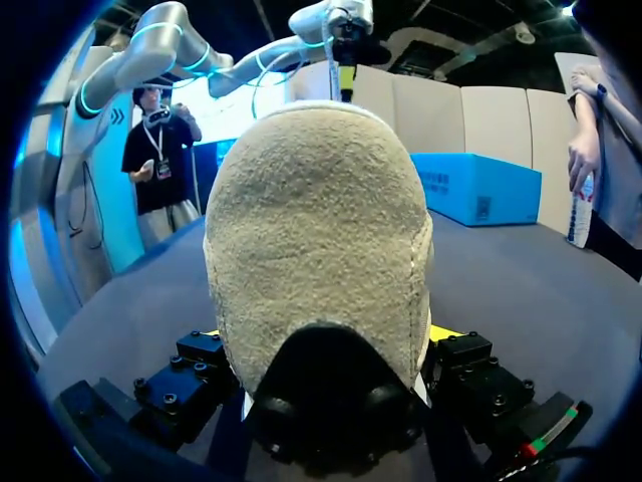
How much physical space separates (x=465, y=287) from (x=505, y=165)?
0.332 m

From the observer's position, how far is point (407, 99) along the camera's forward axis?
5.460 feet

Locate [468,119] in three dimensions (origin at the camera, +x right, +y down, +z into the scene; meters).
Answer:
(1.485, -1.409, 1.674)

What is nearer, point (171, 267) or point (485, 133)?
point (171, 267)

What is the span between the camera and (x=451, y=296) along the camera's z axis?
0.165 m

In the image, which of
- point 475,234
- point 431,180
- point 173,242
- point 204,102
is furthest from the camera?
point 204,102

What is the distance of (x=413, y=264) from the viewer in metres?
0.049

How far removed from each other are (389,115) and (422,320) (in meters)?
2.170

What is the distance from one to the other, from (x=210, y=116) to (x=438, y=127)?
2195 mm

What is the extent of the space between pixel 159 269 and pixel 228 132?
169.9 cm

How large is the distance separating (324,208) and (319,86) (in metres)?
2.003

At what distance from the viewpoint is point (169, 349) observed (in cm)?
10.9

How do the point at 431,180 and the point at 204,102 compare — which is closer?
the point at 431,180

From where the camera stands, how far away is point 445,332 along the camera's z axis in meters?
0.084

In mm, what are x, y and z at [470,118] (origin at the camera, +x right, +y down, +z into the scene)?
(1498, -1412, 1647)

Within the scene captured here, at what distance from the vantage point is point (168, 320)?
139 millimetres

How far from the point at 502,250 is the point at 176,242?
1.911 ft

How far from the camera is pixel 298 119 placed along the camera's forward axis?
0.139 feet

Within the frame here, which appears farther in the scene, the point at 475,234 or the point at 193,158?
the point at 193,158

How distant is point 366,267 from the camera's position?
47 mm

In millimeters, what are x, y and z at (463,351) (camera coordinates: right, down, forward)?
(48, 39, 61)

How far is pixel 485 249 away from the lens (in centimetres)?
25.1

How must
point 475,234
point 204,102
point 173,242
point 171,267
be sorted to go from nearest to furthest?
point 171,267 < point 475,234 < point 173,242 < point 204,102
